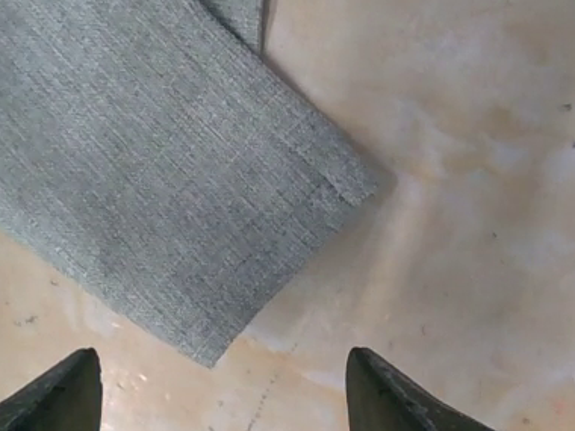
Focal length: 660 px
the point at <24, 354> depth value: 9 inches
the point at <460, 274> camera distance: 6 inches
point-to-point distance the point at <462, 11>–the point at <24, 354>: 7 inches
